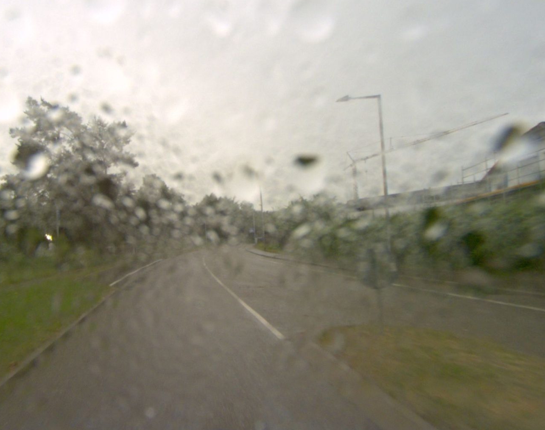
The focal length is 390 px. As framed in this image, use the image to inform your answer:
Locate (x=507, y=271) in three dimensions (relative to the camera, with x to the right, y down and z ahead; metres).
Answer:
(6.95, 1.89, 14.48)

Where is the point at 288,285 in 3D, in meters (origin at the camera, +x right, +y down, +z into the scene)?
(0.42, 2.69, 15.19)

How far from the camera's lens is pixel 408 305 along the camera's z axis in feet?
35.0

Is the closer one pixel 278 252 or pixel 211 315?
pixel 211 315

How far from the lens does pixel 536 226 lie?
13.5m

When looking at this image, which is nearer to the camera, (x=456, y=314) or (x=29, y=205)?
(x=456, y=314)

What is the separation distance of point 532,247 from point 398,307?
18.1 feet

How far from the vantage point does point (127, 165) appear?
143 ft

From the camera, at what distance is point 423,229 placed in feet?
60.3

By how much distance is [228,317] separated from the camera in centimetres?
874

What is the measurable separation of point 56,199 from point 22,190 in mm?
3898

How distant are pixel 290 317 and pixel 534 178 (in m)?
22.7

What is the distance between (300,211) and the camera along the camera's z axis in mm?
40220

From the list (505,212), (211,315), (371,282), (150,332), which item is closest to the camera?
(371,282)

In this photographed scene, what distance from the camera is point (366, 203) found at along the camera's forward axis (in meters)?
59.0

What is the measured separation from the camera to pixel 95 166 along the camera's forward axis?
114 ft

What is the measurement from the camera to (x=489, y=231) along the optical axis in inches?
601

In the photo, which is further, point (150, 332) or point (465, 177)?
point (465, 177)

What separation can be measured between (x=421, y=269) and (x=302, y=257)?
45.7 ft

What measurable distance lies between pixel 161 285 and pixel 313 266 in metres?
12.1

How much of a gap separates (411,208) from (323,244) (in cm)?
2877

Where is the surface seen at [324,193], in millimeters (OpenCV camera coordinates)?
(4342, -1967, 40392)

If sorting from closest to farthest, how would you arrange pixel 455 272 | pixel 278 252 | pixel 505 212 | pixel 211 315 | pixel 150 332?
pixel 150 332 < pixel 211 315 < pixel 505 212 < pixel 455 272 < pixel 278 252
